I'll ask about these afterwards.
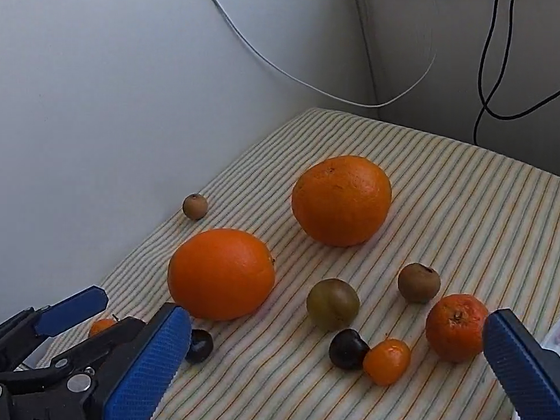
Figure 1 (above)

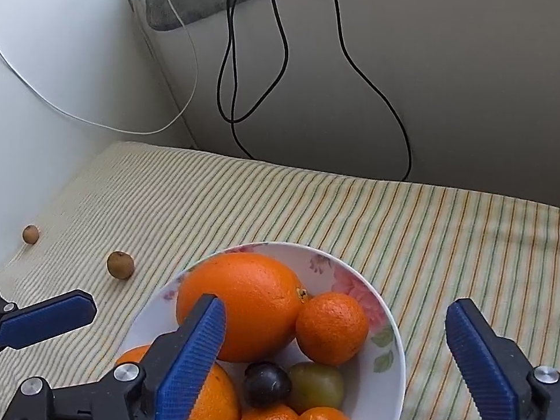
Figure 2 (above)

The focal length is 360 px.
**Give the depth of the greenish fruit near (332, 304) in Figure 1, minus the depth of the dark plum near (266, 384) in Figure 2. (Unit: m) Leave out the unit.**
0.054

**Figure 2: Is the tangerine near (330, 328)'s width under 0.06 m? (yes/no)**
yes

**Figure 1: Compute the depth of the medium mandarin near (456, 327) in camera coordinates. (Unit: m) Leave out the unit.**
0.173

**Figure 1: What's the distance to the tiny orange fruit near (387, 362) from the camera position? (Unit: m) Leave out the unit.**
0.180

